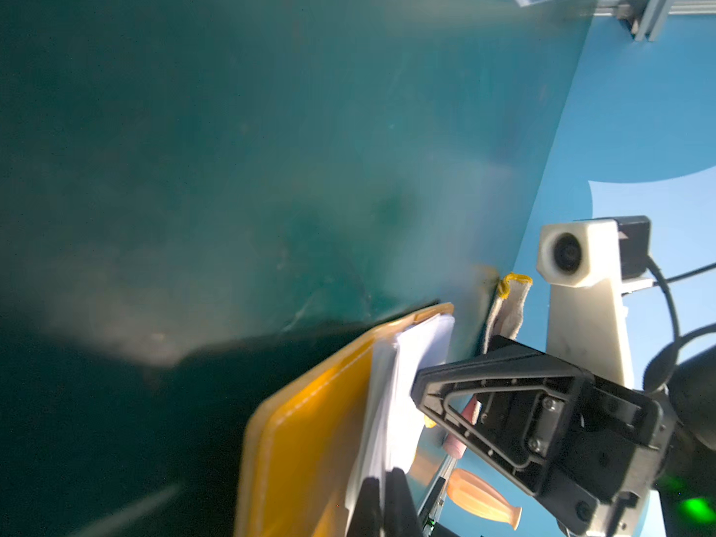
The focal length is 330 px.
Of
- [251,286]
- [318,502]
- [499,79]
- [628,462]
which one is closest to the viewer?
[251,286]

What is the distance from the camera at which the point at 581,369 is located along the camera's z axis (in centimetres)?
15.6

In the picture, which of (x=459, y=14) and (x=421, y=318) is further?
(x=421, y=318)

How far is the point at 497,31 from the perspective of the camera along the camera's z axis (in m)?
0.146

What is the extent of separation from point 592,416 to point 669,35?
66.2 centimetres

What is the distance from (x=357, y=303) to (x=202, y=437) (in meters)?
0.052

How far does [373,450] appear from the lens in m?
0.107

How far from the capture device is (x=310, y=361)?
0.278 ft

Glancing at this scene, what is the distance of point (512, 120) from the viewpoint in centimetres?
22.1

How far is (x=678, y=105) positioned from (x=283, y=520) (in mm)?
744

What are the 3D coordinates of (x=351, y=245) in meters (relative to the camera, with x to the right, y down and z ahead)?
(-0.002, -0.005, 0.088)

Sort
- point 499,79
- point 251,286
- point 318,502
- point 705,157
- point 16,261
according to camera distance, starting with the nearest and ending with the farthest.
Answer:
1. point 16,261
2. point 251,286
3. point 318,502
4. point 499,79
5. point 705,157

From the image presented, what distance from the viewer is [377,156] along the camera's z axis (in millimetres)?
89

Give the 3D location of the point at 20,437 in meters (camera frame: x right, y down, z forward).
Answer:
(-0.038, 0.018, 0.038)

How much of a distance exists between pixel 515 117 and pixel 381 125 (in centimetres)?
18.9

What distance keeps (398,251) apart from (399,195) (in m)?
0.019

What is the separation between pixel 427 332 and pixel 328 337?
0.073 meters

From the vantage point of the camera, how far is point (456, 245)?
0.184 metres

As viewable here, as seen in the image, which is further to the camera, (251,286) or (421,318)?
(421,318)

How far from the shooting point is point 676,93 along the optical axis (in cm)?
51.2

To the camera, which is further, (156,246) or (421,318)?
(421,318)

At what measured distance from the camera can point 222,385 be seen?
0.202ft

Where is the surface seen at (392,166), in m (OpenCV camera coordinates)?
(0.010, -0.027, 0.097)
